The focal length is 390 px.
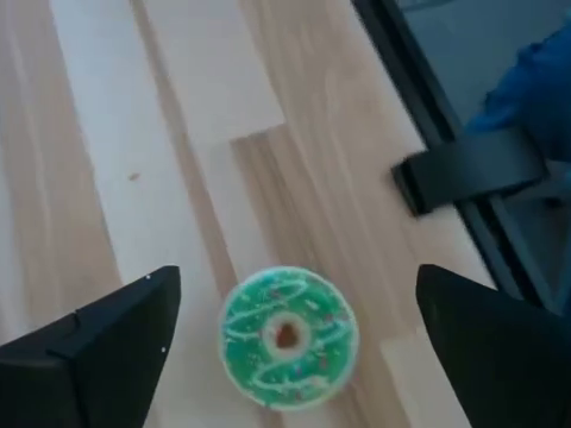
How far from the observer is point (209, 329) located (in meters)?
0.142

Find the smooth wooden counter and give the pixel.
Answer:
[181,119]

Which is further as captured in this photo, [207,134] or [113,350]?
[207,134]

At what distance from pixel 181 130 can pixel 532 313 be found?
13.6 cm

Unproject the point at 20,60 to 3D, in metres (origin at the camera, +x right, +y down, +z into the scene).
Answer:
(-0.118, -0.069, 0.165)

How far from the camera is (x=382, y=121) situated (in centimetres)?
16.7

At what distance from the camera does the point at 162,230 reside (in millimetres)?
150

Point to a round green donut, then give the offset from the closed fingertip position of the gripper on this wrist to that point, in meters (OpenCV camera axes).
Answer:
(288, 337), offset (-0.004, 0.021, 0.019)

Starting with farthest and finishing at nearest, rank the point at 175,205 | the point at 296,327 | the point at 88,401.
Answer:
1. the point at 175,205
2. the point at 296,327
3. the point at 88,401

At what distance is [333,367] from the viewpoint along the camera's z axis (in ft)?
0.415

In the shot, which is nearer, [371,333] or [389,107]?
[371,333]

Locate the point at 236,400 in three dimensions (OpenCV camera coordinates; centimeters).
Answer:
(-1.8, 6.7, 13.6)

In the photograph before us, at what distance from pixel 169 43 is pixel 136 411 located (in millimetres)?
151

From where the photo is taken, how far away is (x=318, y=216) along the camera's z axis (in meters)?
0.155

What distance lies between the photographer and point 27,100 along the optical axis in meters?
0.160

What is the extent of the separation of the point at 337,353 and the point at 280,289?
28 millimetres

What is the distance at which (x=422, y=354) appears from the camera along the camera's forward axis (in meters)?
0.144

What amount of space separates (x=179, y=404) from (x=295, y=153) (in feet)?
0.346

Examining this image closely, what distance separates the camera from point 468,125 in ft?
0.538
